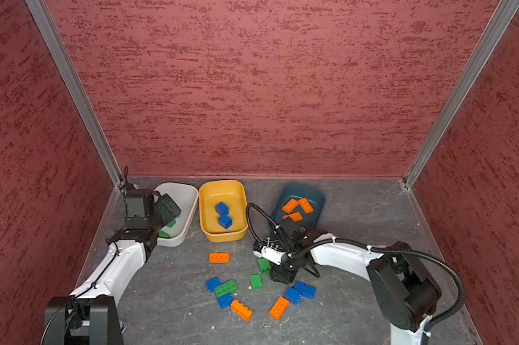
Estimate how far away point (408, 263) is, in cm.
53.7
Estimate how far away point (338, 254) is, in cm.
63.2
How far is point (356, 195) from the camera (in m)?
1.19
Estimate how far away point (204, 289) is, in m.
0.94
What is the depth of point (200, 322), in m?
0.87
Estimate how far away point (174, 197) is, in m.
1.16
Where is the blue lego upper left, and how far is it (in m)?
(222, 208), 1.117 m
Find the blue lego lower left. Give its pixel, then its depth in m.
(225, 301), 0.908 m
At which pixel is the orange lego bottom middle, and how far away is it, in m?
(277, 311), 0.888 m
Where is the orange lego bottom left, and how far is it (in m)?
(242, 310), 0.870 m
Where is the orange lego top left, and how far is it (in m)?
(213, 257), 0.996 m
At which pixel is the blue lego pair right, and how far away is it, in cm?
(293, 295), 90.9 cm
